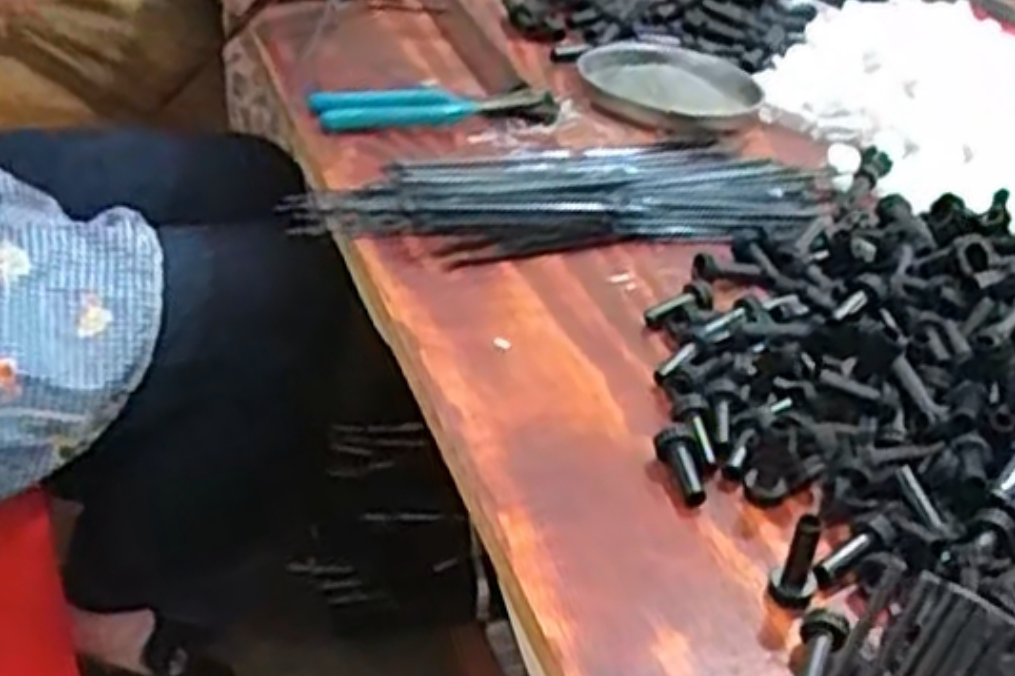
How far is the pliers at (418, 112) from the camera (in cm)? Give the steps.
Edge pixels: (310, 114), (554, 100)
Real size parallel to the image plane ≈ 16.0 cm
Size in the image = √((554 − 310)² + (114 − 100)²) = 244 px
Focal length ≈ 1290 px
Depth = focal length × real size ÷ size in the image = 1290 × 16.0 ÷ 244 = 84.6 cm
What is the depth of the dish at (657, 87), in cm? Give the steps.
Edge pixels: (576, 70), (761, 105)
Real size parallel to the image plane ≈ 14.0 cm
Size in the image = √((761 − 576)² + (105 − 70)²) = 188 px
Depth = focal length × real size ÷ size in the image = 1290 × 14.0 ÷ 188 = 96.1 cm
